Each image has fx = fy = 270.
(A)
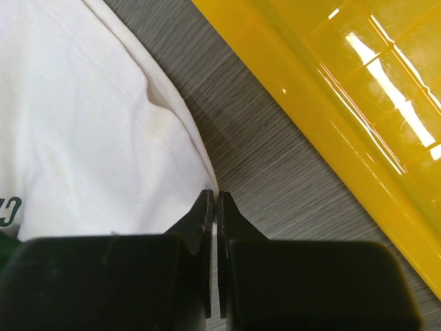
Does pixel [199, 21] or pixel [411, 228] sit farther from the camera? pixel [199, 21]
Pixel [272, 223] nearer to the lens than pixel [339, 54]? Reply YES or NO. NO
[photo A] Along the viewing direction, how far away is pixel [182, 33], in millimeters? 153 millimetres
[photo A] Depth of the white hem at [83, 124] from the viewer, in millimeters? 193 millimetres
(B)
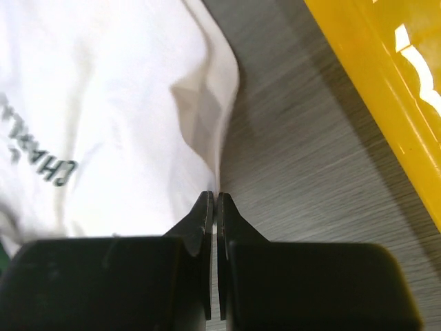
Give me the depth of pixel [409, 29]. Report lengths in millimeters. 134 millimetres
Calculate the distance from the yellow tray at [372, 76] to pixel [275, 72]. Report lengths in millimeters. 77 millimetres
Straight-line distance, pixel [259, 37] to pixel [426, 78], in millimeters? 92 millimetres
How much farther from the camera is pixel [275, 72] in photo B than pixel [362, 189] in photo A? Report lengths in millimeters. 72 millimetres
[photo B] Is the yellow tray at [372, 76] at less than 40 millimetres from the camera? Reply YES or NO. NO
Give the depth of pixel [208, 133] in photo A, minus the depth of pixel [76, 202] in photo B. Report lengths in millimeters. -108 millimetres
